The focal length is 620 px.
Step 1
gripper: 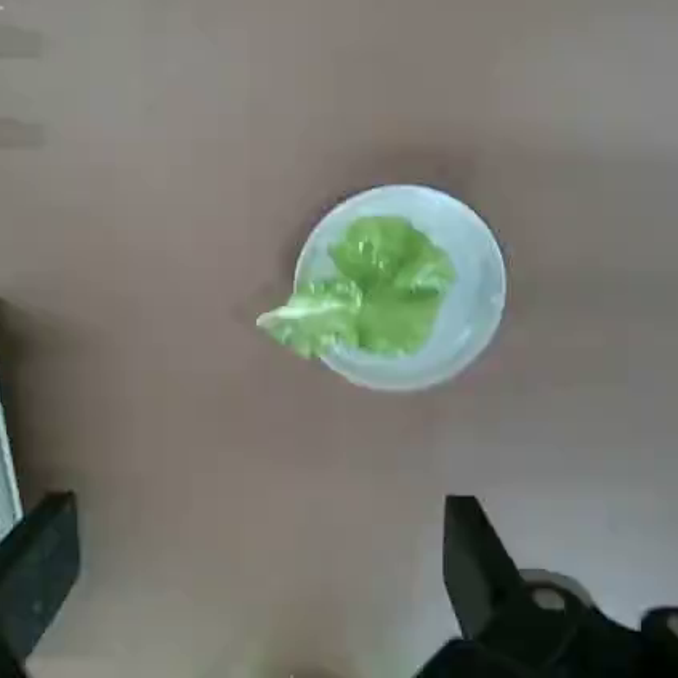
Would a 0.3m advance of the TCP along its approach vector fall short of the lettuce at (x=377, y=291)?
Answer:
Yes.
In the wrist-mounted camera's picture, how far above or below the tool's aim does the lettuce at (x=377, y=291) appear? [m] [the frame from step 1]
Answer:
Up by 0.011m.
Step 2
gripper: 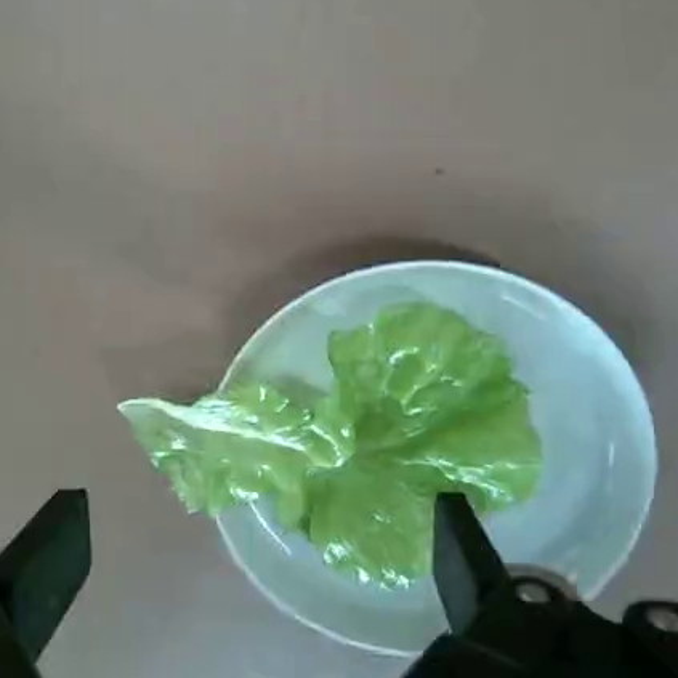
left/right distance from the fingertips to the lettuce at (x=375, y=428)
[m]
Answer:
Right by 0.039m.
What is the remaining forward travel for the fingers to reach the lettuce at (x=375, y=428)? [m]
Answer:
Roughly 0.104m.
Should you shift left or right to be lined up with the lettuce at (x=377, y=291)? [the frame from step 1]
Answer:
Right.
